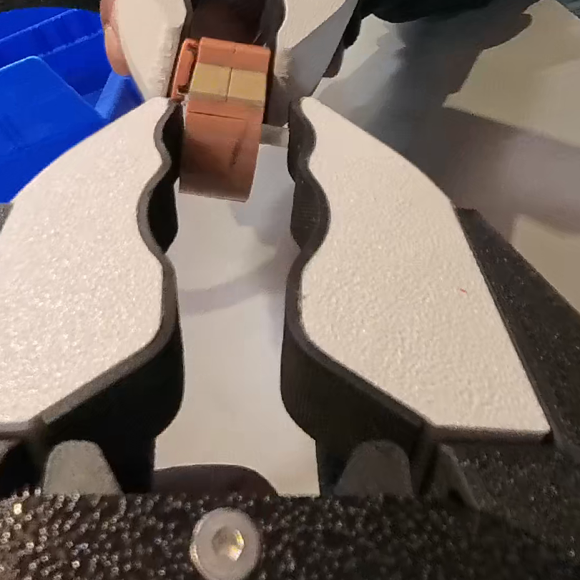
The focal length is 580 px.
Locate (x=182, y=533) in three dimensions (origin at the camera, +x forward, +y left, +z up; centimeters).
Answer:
(5.5, 1.0, -2.0)

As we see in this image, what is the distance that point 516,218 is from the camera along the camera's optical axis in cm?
23.7

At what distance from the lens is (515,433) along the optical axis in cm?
7.0

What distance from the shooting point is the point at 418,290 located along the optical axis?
83 mm

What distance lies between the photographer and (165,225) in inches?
4.09

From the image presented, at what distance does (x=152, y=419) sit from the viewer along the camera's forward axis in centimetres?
7.9

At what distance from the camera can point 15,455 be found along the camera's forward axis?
0.064 m

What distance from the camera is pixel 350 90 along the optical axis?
34.7 cm

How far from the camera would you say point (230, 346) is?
242 millimetres

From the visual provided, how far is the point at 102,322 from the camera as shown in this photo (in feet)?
0.244
